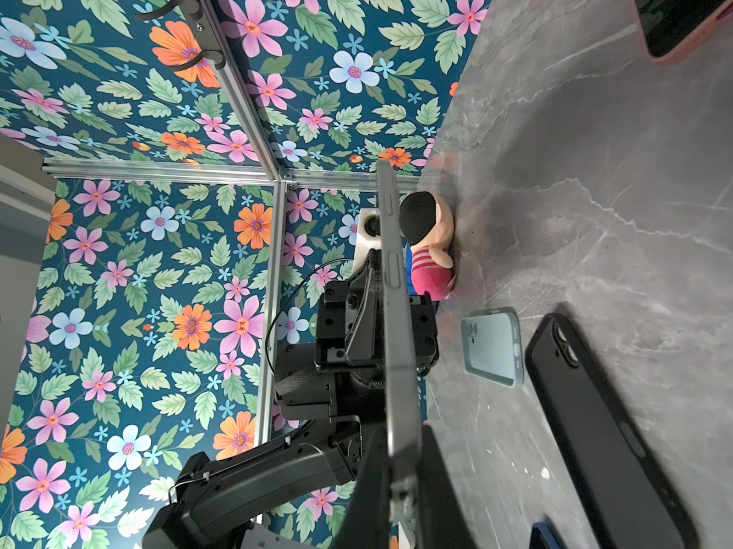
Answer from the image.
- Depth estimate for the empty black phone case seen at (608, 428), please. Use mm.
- 198 millimeters
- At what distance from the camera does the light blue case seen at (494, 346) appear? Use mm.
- 365 millimeters
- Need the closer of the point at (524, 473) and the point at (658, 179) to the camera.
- The point at (658, 179)
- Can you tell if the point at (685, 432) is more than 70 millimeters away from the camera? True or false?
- True
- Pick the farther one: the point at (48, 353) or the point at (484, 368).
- The point at (48, 353)
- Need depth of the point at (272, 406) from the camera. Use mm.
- 799 millimeters
